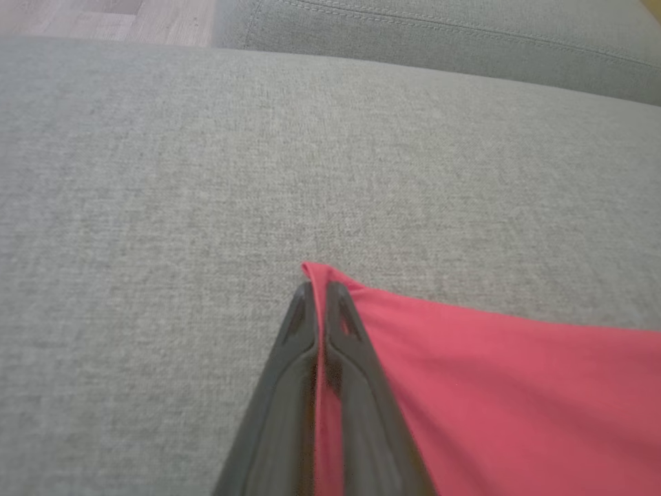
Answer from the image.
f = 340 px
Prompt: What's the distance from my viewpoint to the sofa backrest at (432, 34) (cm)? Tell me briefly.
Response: 32.4 centimetres, roughly.

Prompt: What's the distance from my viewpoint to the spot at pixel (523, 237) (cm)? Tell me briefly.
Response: 12.5 centimetres, roughly.

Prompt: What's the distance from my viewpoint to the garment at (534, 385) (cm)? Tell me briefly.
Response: 9.3 centimetres, roughly.

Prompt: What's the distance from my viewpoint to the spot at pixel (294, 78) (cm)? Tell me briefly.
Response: 16.5 centimetres, roughly.

